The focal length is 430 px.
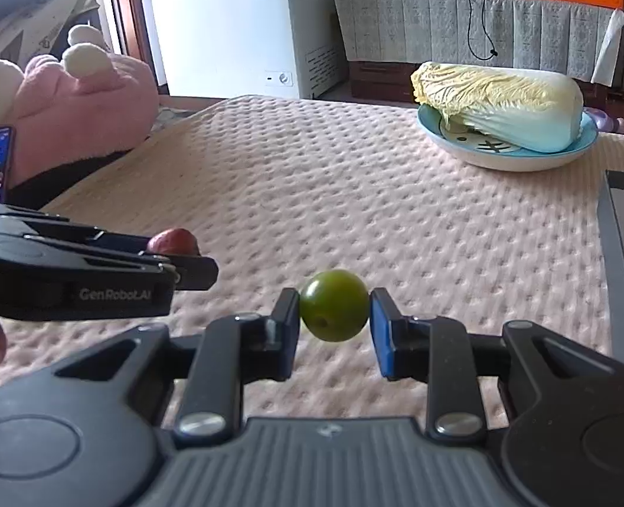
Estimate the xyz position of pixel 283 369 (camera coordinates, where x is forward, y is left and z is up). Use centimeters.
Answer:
(10.1, 0.7, -2.8)

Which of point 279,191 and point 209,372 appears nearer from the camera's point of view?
point 209,372

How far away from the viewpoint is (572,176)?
369 mm

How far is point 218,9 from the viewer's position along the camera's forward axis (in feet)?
5.610

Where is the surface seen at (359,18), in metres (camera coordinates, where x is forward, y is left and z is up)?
(1.683, -0.199, 1.004)

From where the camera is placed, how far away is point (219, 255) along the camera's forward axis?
34.3 cm

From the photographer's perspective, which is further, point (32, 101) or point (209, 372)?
point (32, 101)

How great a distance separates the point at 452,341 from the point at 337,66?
2.145m

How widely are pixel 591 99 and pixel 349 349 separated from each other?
5.516 ft

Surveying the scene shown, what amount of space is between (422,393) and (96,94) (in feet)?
1.542

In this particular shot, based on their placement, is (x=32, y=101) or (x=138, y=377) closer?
(x=138, y=377)

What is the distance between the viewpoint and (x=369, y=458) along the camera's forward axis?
0.176 feet

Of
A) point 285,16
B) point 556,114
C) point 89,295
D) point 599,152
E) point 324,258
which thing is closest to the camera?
point 89,295

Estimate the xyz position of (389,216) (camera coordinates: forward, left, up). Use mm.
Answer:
(360, -65, 31)

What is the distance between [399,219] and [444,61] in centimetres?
154.4

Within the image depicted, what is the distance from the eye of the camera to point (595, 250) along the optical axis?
0.285m

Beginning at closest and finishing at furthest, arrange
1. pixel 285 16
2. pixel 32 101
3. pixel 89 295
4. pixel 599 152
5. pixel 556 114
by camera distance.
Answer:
1. pixel 89 295
2. pixel 556 114
3. pixel 599 152
4. pixel 32 101
5. pixel 285 16

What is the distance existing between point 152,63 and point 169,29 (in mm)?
317

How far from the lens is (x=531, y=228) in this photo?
0.319 meters

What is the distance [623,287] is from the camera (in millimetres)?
206

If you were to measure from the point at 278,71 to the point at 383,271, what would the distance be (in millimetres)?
1692

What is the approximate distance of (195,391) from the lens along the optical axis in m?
0.069

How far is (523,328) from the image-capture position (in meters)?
0.087
